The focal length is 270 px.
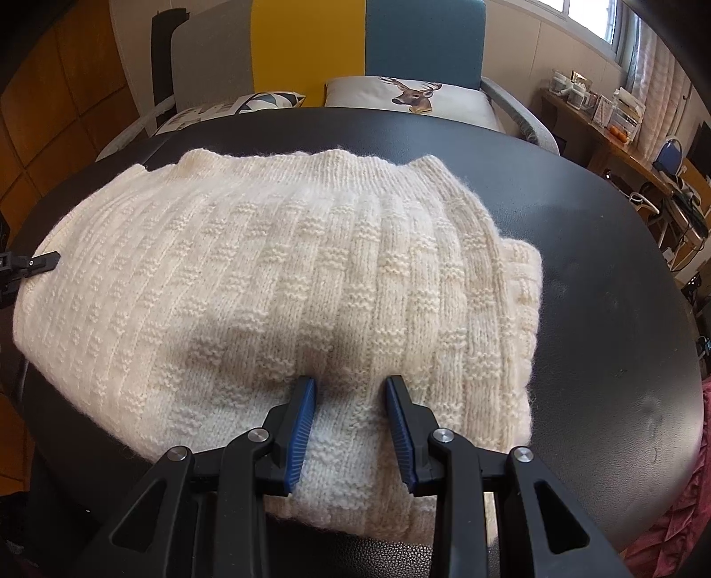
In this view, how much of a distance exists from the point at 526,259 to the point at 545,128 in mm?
546

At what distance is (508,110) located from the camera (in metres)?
0.464

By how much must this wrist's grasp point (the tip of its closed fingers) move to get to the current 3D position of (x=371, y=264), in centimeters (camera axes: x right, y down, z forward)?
(1.0, -5.9, 0.4)

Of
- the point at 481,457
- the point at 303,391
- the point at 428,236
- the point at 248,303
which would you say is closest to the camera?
the point at 481,457

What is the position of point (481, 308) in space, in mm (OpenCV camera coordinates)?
(66, -1, 127)

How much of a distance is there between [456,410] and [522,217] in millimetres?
214

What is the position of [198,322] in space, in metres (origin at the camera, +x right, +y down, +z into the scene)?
(-0.074, 0.006, 0.119)

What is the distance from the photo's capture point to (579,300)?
17.3cm

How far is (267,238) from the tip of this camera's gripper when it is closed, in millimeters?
90

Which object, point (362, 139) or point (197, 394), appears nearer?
point (197, 394)

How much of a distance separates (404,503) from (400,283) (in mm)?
100

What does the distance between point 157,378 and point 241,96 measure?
94.0 centimetres

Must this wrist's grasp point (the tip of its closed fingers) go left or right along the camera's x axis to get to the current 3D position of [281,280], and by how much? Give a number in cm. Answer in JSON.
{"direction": "left", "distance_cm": 3.4}

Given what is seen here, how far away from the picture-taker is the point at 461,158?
0.868ft

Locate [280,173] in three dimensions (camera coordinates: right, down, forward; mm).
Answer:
(-54, -106, 189)

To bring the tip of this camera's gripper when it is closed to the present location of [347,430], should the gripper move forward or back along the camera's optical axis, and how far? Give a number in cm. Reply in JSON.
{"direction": "back", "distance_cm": 2.2}

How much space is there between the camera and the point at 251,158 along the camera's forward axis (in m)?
0.206

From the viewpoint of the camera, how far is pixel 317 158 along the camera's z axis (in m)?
0.194

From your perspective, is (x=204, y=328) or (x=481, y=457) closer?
(x=481, y=457)

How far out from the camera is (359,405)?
110 mm

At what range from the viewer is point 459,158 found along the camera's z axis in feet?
0.868

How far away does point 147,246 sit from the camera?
13.7cm

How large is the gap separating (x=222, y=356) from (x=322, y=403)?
0.165 ft

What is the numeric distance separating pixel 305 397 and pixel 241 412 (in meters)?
0.034

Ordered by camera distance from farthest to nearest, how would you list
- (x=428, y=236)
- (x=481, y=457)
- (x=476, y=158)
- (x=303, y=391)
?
(x=476, y=158) > (x=428, y=236) > (x=303, y=391) > (x=481, y=457)

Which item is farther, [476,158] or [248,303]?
[476,158]

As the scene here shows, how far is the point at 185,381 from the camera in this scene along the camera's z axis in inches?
4.30
